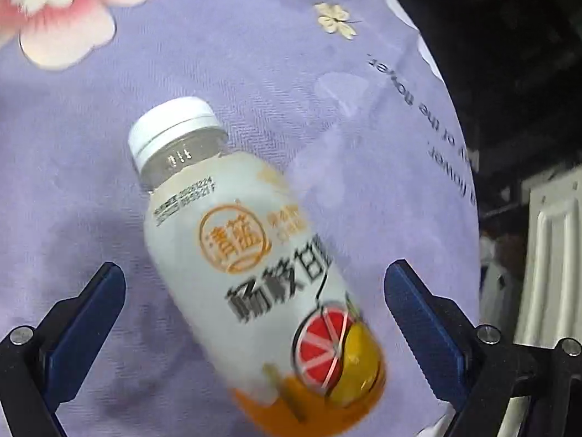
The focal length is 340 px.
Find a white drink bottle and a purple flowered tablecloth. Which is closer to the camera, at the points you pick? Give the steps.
White drink bottle: pixel (253, 271), depth ≈ 10.3 cm
Purple flowered tablecloth: pixel (5, 199), depth ≈ 13.4 cm
Depths: 10.3 < 13.4
Closer to the camera: white drink bottle
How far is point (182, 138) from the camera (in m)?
0.12
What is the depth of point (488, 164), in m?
1.04
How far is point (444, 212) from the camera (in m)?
0.21
